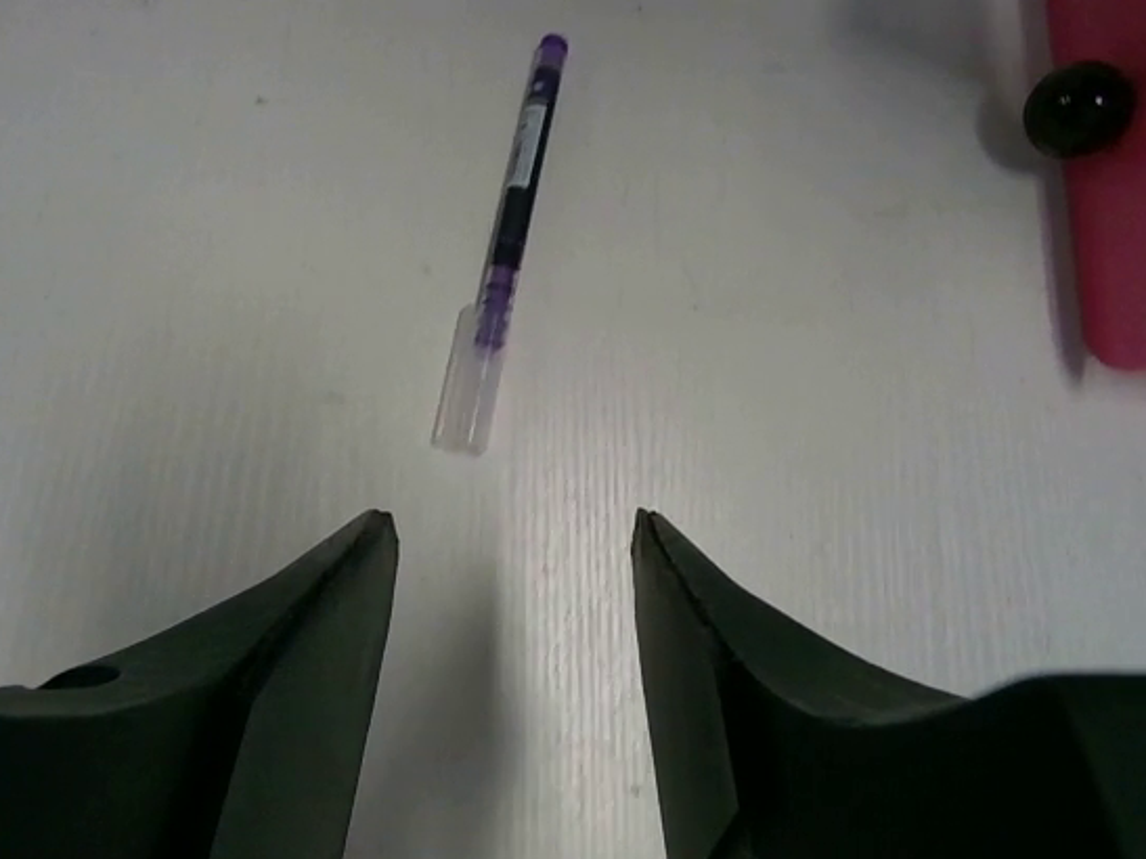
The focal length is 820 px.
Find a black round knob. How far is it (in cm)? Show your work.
Position in the image: (1080, 109)
Opposite edges: (1065, 67), (1093, 152)
Span in the image = √((1093 − 1065)² + (152 − 67)²) = 89 px
Actual span ≈ 3.0 cm
Depth = focal length × actual span / span in the image = 820 × 3.0 / 89 = 27.6 cm
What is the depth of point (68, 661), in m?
0.210
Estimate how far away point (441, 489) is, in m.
0.235
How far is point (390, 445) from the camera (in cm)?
23.6
